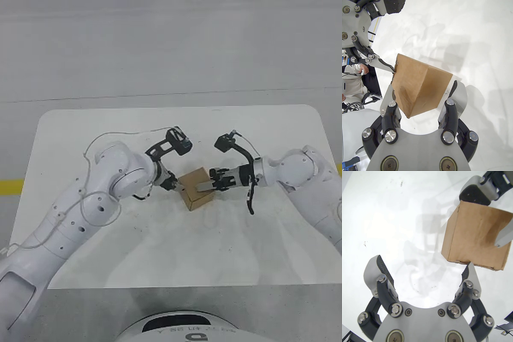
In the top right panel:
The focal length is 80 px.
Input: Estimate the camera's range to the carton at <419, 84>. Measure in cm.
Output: About 9.6 cm from the camera.
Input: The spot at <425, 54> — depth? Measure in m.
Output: Roughly 0.197 m from the viewpoint.
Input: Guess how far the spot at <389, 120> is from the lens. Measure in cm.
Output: 6.6 cm or so.
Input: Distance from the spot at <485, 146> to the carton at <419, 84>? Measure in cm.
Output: I'd say 13.9 cm.
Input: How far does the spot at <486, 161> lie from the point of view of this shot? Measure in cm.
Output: Around 11.4 cm.
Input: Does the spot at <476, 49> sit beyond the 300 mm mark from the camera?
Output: No.
